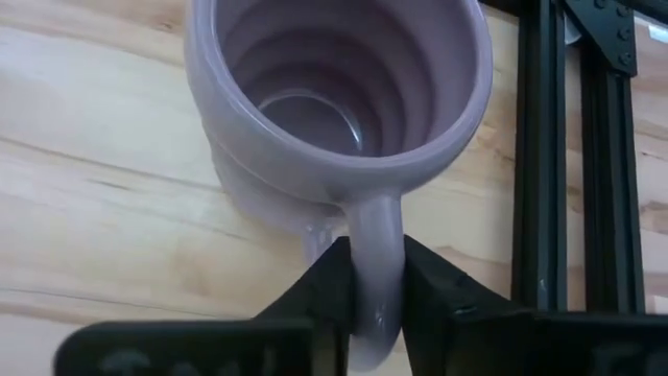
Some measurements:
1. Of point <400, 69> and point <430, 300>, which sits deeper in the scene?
Point <400, 69>
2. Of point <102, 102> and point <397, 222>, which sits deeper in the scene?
Point <102, 102>
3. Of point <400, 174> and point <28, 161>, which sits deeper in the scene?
Point <28, 161>
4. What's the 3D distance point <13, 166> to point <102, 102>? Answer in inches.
Approx. 1.9 in
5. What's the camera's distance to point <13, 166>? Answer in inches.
Approx. 6.1 in
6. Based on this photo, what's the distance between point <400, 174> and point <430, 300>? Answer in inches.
Approx. 1.2 in
